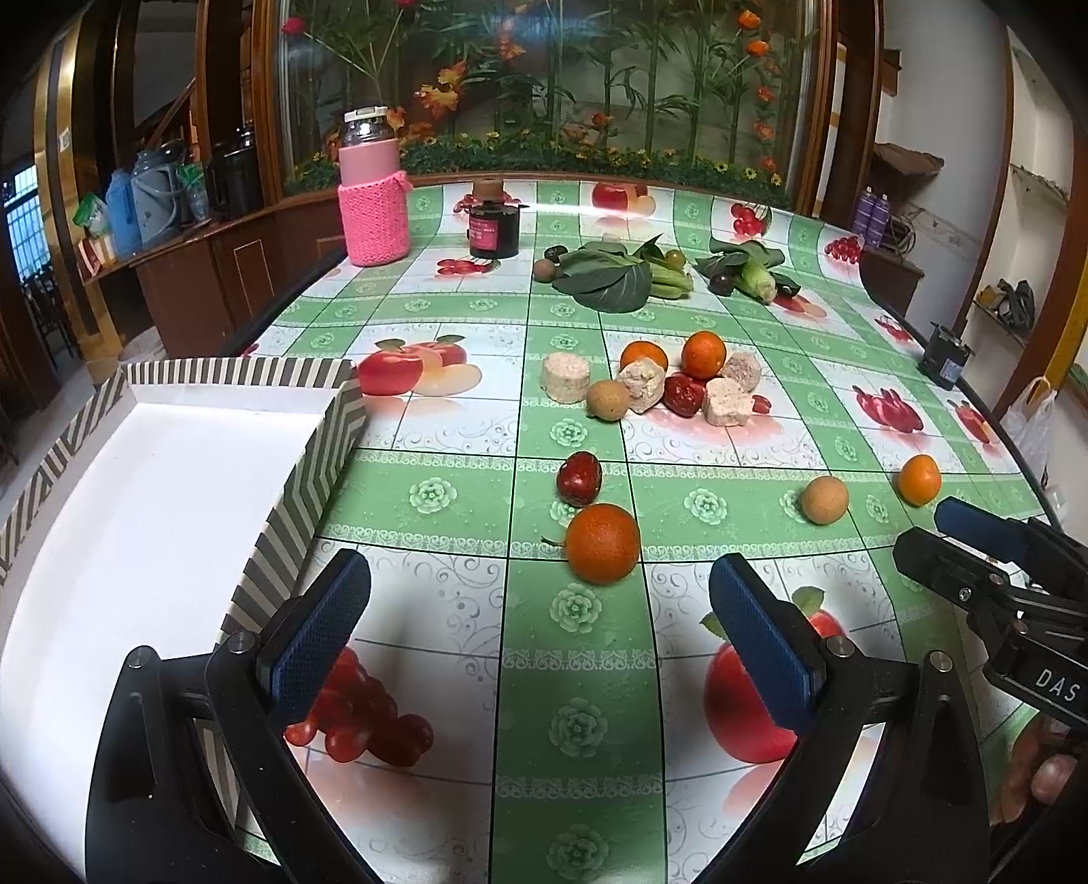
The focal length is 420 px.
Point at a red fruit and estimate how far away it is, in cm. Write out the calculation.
Position in the image: (681, 397)
Endpoints: (664, 386), (702, 404)
Apparent size = √((702 − 664)² + (404 − 386)²) = 42 px
Actual size ≈ 2.5 cm
Distance from the camera = focal length × actual size / apparent size = 420 × 2.5 / 42 = 25.0 cm
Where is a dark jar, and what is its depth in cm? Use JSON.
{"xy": [493, 222], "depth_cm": 40.4}
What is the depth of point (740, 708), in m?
0.122
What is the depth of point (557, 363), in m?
0.249
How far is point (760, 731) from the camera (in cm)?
11.4
